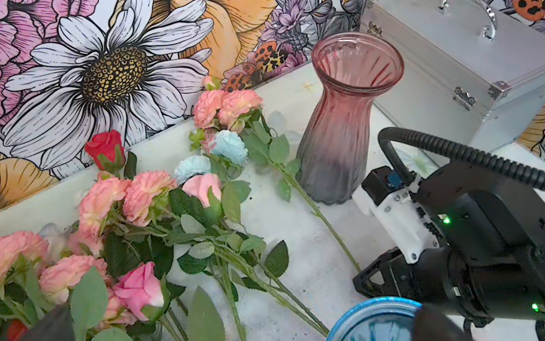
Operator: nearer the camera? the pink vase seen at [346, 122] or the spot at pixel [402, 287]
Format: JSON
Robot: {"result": "spot at pixel [402, 287]"}
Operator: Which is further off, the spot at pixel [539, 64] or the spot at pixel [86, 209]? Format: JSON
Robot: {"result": "spot at pixel [539, 64]"}
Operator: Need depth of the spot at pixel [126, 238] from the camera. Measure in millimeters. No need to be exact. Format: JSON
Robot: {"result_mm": 440}
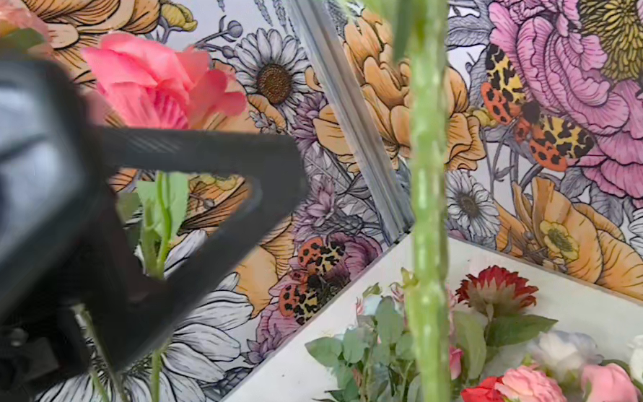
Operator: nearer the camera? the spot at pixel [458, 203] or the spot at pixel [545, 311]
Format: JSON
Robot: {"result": "spot at pixel [545, 311]"}
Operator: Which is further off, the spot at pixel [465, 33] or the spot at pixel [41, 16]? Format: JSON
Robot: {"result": "spot at pixel [41, 16]"}
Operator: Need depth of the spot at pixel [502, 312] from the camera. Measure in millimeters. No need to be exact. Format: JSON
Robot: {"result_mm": 563}
